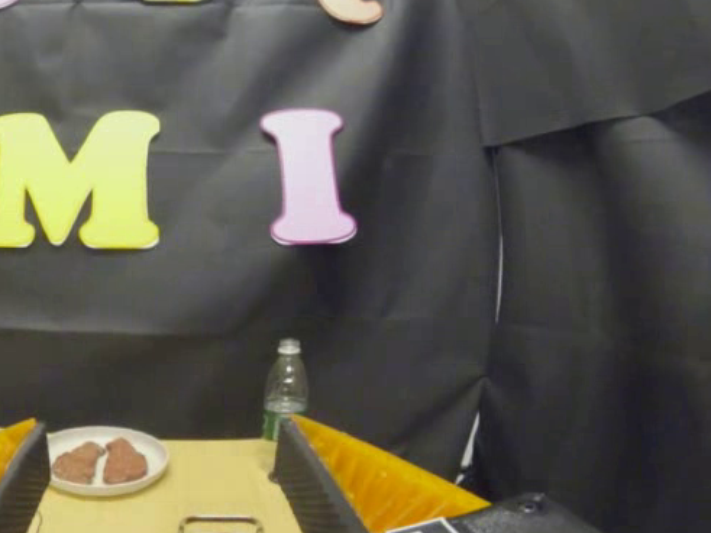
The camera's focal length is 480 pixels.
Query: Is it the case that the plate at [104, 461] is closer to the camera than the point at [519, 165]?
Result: Yes
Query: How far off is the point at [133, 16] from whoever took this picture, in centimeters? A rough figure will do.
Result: 79 cm
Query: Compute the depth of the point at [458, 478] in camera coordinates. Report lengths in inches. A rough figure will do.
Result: 44 in
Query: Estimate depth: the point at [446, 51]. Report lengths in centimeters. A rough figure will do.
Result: 108 cm
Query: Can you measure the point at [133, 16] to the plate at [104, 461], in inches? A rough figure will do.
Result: 39 in
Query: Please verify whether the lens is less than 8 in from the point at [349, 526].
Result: Yes
